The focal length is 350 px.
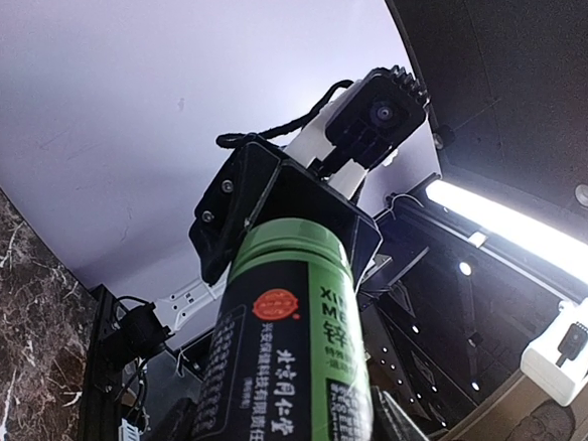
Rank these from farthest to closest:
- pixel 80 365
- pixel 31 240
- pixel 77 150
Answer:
pixel 77 150 → pixel 31 240 → pixel 80 365

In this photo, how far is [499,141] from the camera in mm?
2836

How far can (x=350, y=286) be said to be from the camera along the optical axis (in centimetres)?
11.8

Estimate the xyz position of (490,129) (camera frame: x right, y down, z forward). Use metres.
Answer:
(1.900, -0.879, 2.891)

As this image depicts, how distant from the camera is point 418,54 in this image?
8.078ft

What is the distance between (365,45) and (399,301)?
5.74m

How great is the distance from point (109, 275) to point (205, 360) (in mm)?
361

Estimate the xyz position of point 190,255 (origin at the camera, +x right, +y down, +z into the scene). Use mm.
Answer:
(-241, 81, 781)

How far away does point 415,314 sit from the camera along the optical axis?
533.4cm

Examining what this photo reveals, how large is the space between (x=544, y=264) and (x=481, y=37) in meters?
2.73

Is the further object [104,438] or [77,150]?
[77,150]

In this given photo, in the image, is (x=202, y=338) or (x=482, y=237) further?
(x=202, y=338)

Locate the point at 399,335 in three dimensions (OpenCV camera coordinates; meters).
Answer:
(1.984, 2.134, 6.026)

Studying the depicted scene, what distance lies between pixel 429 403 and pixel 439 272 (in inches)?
117.87

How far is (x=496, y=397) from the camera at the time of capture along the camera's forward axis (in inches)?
80.53

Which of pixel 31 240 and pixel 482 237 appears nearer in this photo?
pixel 31 240

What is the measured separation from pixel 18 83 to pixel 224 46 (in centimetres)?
43.2

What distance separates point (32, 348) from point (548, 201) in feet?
10.47

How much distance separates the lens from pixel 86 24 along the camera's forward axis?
51.4 cm

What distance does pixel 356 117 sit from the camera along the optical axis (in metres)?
0.17

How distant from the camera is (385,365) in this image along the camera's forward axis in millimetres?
5801

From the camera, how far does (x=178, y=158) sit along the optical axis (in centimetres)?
69.0

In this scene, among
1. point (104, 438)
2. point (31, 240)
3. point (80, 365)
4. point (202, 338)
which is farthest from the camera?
point (202, 338)
